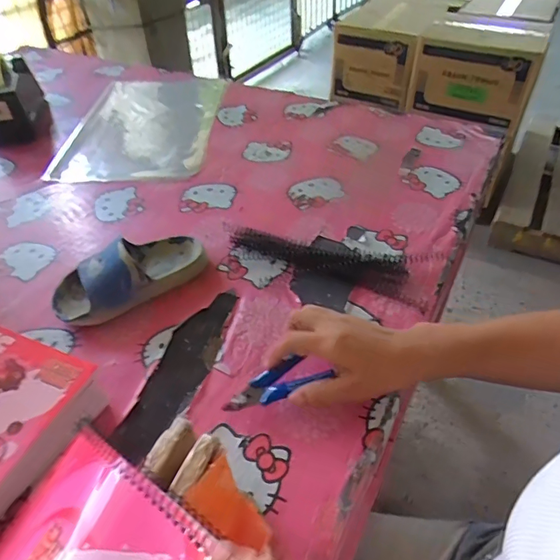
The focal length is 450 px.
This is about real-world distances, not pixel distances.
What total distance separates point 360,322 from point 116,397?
241 millimetres

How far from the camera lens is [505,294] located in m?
1.592

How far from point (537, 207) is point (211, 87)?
1.584 meters

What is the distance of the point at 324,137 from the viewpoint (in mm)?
781

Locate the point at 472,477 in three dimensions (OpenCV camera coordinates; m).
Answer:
(0.543, 0.556, 1.268)

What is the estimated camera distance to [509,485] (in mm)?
1239

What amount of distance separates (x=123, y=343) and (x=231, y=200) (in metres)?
0.276

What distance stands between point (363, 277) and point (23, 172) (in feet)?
2.055

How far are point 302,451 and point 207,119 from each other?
2.262ft

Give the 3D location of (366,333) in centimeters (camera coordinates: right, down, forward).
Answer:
(7.4, 4.6, 38.7)

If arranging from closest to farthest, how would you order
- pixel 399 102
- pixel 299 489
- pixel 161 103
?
pixel 299 489 < pixel 161 103 < pixel 399 102

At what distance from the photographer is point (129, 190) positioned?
689 millimetres

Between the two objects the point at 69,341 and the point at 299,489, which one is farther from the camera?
the point at 69,341

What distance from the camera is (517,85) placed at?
4.876 ft

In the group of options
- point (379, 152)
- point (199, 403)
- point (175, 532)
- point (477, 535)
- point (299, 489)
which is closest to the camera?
point (175, 532)

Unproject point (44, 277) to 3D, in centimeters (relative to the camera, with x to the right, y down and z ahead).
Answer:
(-29.3, -0.3, 55.8)

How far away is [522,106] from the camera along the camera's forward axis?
1644mm

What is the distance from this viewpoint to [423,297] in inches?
19.57

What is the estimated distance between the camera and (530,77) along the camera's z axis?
1535mm

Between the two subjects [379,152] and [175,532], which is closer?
[175,532]

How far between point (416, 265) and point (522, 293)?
1.267 meters

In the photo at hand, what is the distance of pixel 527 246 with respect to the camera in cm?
172.9

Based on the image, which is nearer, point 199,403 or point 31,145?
point 199,403
